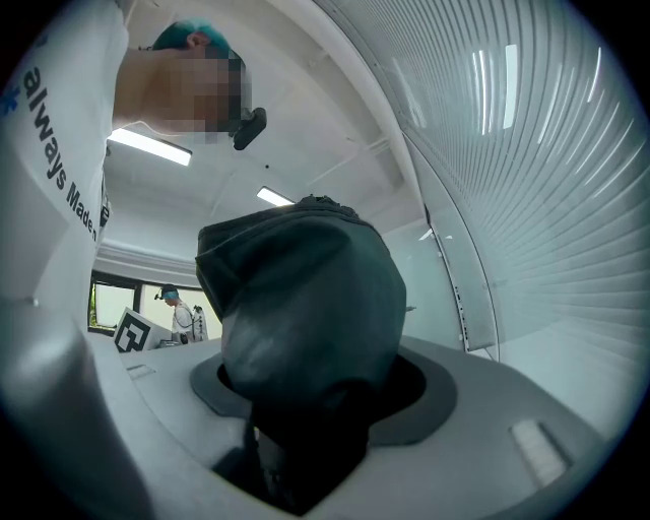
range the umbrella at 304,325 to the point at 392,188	3.568m.
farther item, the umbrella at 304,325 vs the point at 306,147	The point at 306,147.
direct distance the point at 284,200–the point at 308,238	2.413m.
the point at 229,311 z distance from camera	0.067m.
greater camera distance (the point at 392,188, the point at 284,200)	The point at 392,188.
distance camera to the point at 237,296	0.067m.
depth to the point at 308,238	0.068m.
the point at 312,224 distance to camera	0.068m.
